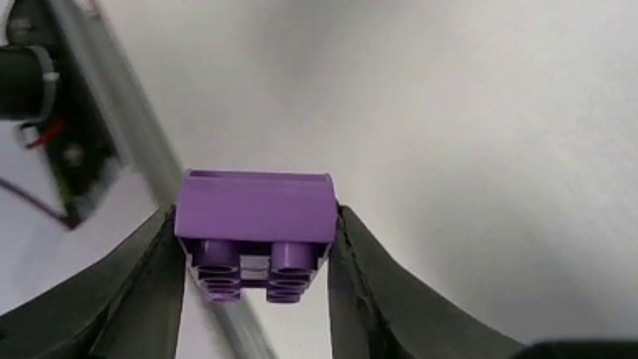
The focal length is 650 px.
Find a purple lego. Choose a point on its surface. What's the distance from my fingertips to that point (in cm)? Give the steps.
Where the fingertips would meet: pixel (259, 220), depth: about 14.9 cm
Purple lego: pixel (255, 229), depth: about 12.6 cm
Forward = object depth - fingertip depth = 12.6 - 14.9 = -2.3 cm
Right of the fingertips: about 0.0 cm
Down from the fingertips: about -0.1 cm
Distance = sqrt(forward^2 + right^2 + down^2) = sqrt((-2.3)^2 + 0.0^2 + (-0.1)^2) = 2.3 cm
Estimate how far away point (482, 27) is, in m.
0.28
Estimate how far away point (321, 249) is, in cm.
13.1
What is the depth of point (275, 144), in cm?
36.9
